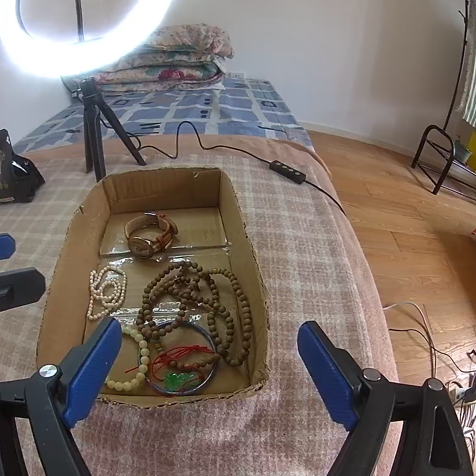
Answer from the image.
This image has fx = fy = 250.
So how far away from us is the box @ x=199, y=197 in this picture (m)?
0.335 m
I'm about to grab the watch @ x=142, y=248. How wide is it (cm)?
5.9 cm
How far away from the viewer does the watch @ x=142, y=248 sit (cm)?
27.5 cm
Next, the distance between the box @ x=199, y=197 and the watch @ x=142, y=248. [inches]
4.3 in
